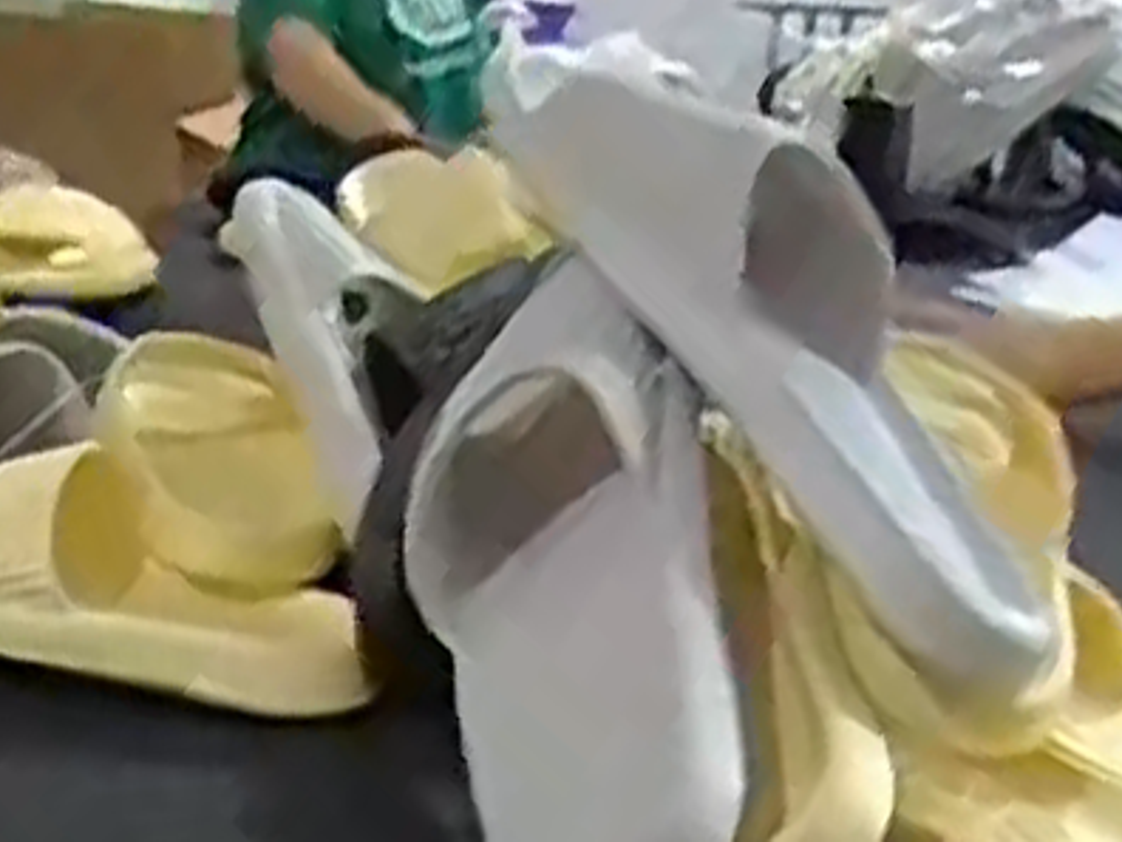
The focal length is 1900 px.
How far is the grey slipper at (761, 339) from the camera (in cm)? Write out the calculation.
Edge pixels: (506, 33), (1037, 678)
Real span across the view ≈ 27.1 cm
Span in the image = √((1037 - 506)² + (678 - 33)²) = 835 px
Distance from the camera = focal length · real span / span in the image = 1900 · 27.1 / 835 = 61.7 cm
